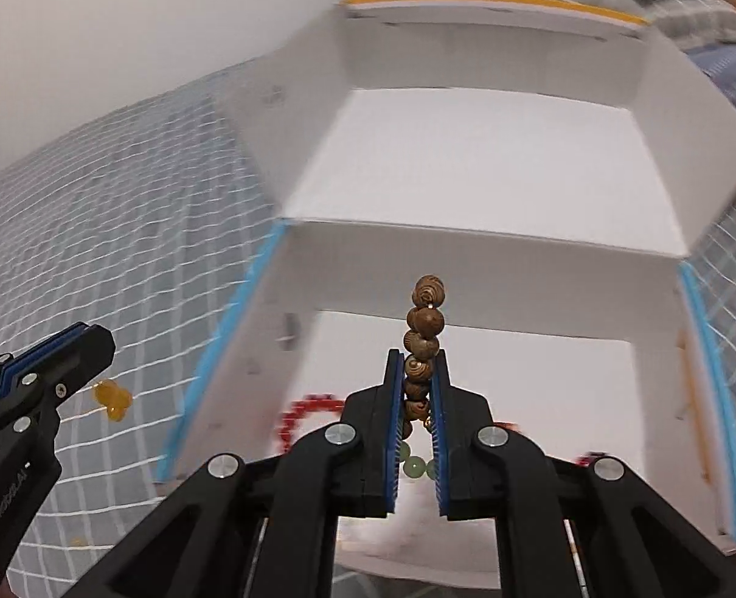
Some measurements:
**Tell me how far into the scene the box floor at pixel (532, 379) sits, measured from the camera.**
30.2cm.

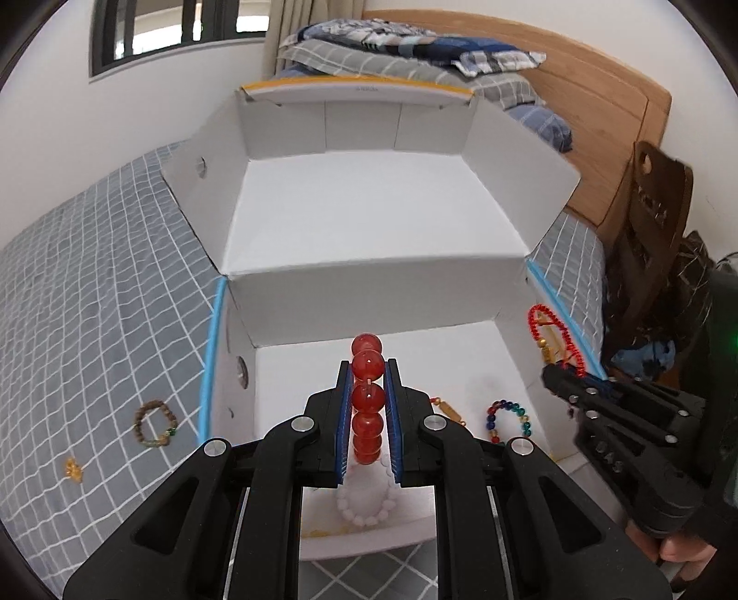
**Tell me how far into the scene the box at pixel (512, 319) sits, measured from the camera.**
33.4cm.

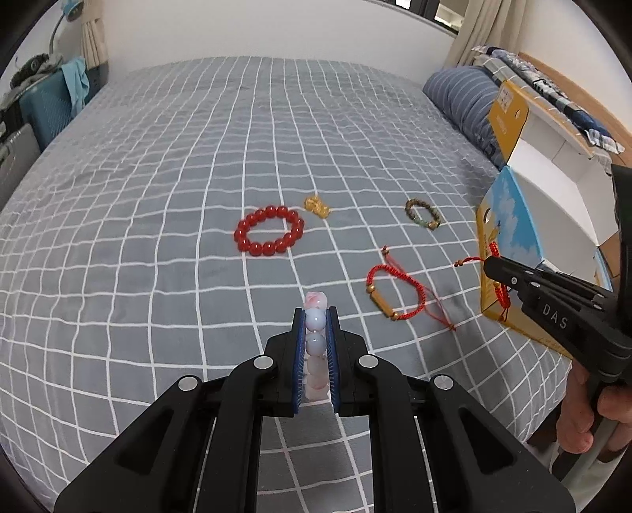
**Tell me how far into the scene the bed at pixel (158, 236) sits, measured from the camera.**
23.1cm.

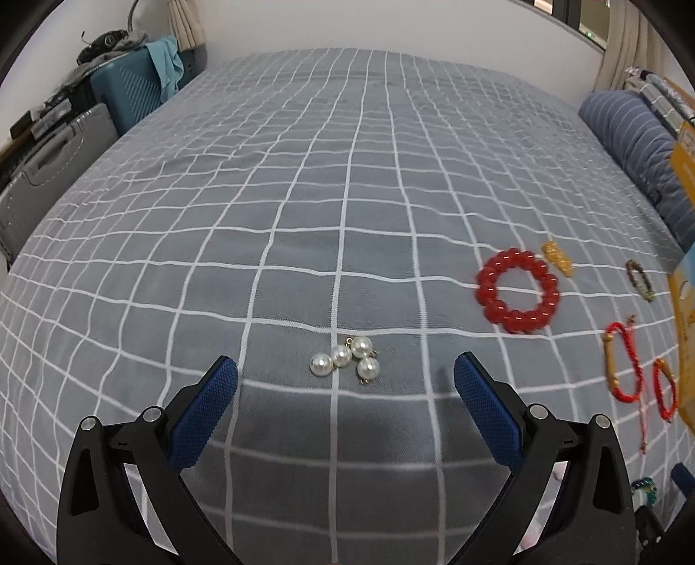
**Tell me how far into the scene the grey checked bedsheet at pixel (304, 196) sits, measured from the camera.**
21.4cm.

